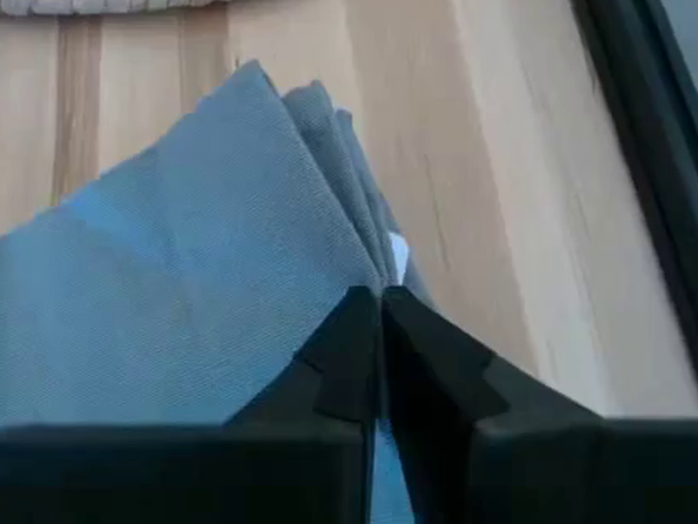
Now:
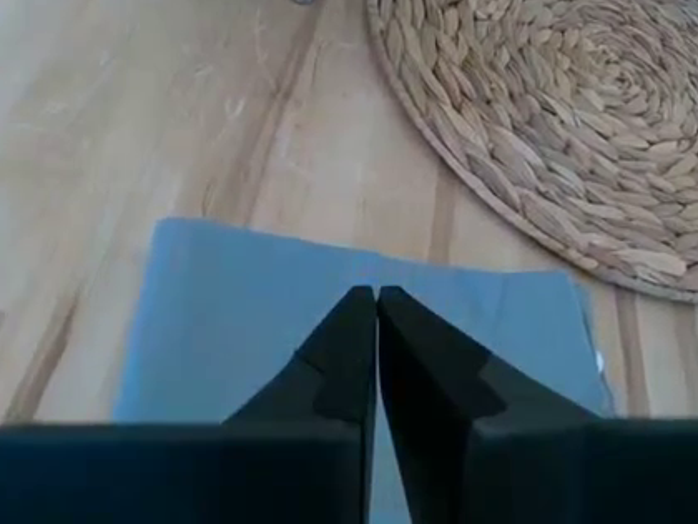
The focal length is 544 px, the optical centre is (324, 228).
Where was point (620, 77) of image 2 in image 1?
out of view
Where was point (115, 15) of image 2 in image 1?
out of view
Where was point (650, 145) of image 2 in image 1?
out of view
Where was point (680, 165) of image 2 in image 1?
out of view
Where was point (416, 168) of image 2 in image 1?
out of view
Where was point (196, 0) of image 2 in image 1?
out of view
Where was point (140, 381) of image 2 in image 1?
out of view
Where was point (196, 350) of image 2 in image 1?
out of view
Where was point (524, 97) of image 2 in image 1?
out of view
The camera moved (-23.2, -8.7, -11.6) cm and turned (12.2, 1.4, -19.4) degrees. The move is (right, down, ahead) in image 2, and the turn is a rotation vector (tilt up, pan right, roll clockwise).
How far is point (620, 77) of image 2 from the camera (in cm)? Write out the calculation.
Same point in image 1: out of view, so can't triangulate
Depth: about 37.8 cm
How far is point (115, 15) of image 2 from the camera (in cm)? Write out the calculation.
Same point in image 1: out of view, so can't triangulate
Depth: about 29.0 cm
